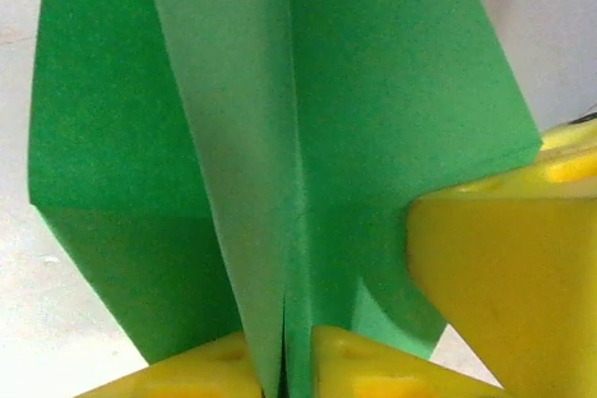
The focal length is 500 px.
Give the two-axis move, ignoring depth, that centers the gripper on the close green paper at <314, 31>. No need to be exact.
It needs 0.00 meters to the right and 0.05 meters up.
How far must the end effector move forward until its tips are level with the close green paper at <314, 31>? No need to be exact.
About 0.03 meters along the axis.
